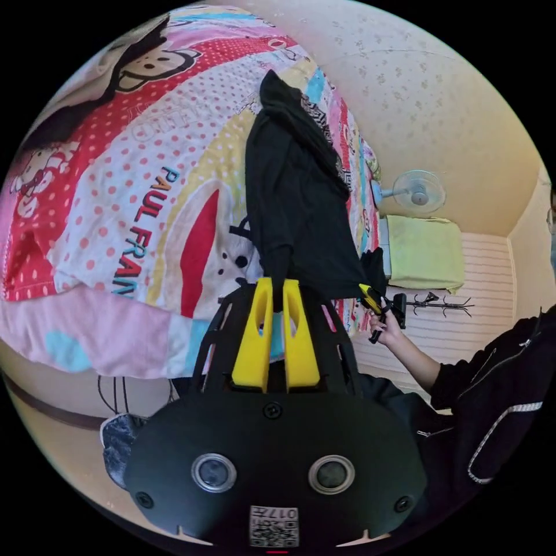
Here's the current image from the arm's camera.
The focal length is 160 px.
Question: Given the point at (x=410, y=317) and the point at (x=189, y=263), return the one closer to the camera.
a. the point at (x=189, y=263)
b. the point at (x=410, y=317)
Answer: a

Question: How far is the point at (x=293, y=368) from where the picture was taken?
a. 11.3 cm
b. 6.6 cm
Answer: b

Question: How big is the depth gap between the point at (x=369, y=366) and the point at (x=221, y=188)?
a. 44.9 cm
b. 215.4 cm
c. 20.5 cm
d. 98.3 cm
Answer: b

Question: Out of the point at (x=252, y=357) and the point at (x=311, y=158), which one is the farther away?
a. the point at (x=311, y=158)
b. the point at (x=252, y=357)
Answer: a

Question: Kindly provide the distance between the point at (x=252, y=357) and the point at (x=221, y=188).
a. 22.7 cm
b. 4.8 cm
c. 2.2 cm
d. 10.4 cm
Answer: a

